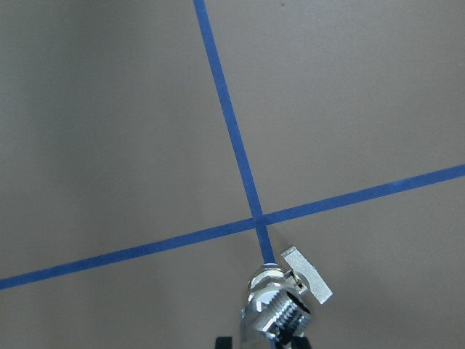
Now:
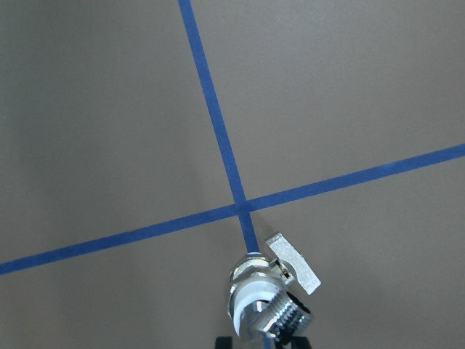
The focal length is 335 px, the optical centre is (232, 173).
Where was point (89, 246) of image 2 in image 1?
[118, 255]
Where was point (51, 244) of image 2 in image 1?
[85, 253]
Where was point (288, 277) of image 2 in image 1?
[301, 287]
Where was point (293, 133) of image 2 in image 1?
[307, 152]
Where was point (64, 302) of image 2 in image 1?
[95, 307]
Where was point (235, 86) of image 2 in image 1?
[252, 109]
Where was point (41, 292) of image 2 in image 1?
[75, 297]
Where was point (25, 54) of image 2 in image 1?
[63, 81]
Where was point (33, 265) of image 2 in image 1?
[69, 272]
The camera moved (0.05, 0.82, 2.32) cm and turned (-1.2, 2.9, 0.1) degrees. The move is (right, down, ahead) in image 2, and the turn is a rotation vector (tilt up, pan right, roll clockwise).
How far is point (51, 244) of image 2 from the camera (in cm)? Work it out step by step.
In image 1: (85, 253)
Lens distortion: small
With the camera's turn undone = (85, 253) rotated by (1.2, -2.9, -0.1) degrees = (65, 248)
Disparity in x = 65 - 51 = 14 px
Pixels from centre = 65 - 232 = -167 px
Depth = (focal length · move right - pixels from centre · move ahead) / disparity = (335 · 0.05 - (-167) · 2.32) / 14 = (16.75 - (-387.44)) / 14 = 404.19 / 14 = 28.9 cm
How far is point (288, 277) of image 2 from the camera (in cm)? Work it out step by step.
In image 1: (301, 287)
Lens distortion: small
With the camera's turn undone = (301, 287) rotated by (1.2, -2.9, -0.1) degrees = (283, 278)
Disparity in x = 283 - 288 = -5 px, too small to triangulate
Depth by eye ≈ 24.0 cm
